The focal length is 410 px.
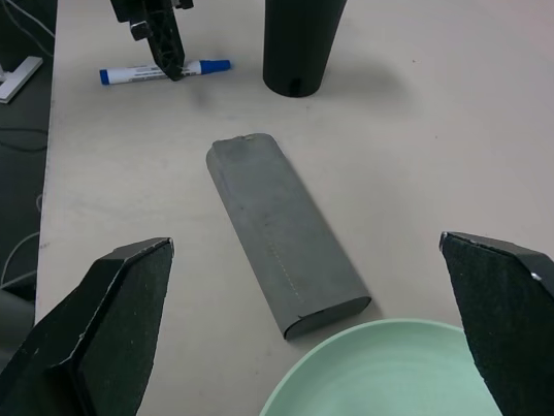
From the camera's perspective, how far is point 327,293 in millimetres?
221

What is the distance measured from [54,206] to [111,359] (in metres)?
0.232

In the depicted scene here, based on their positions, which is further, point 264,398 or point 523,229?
point 523,229

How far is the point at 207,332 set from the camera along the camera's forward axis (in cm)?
22.4

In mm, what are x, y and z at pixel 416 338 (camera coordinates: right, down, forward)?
(75, 70, 223)

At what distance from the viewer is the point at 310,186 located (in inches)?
11.77

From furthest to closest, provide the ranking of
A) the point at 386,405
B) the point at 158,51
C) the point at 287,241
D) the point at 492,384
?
the point at 158,51, the point at 287,241, the point at 386,405, the point at 492,384

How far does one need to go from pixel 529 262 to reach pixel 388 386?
0.517 feet

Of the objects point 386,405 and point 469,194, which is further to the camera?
point 469,194

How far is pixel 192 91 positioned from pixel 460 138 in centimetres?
23.7

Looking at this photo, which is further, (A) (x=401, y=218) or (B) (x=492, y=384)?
(A) (x=401, y=218)

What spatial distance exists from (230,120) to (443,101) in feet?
0.667

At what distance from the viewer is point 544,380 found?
2.74 inches

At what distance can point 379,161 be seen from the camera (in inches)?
12.80

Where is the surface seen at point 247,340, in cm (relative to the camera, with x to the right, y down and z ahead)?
(-1.7, 7.3, 22.4)

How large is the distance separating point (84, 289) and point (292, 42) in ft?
0.973

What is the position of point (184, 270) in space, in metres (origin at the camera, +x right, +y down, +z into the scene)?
(-0.057, 0.038, 0.245)

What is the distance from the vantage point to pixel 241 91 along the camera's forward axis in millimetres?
364

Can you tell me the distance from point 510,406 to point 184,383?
0.546 ft

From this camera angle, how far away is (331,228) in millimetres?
275

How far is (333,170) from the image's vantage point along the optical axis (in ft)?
1.026

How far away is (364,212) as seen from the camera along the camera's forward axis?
28.9cm

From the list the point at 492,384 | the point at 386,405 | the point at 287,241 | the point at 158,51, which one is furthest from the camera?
the point at 158,51
